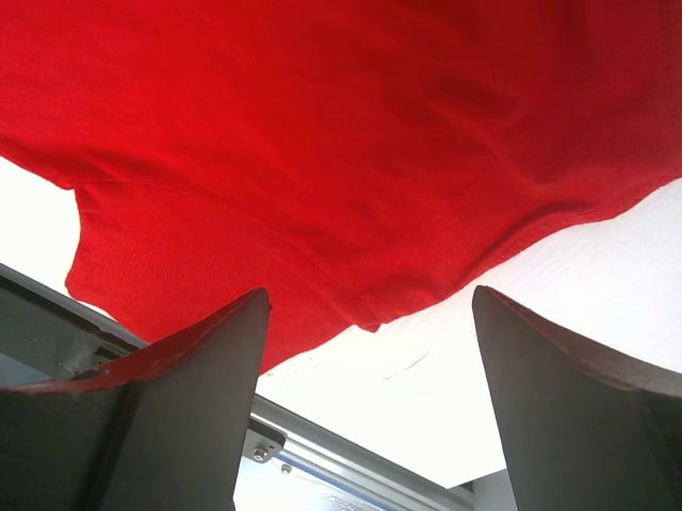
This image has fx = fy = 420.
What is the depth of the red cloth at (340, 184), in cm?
20.9
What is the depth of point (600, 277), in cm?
20.3
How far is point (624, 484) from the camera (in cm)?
7.0
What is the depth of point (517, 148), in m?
0.165
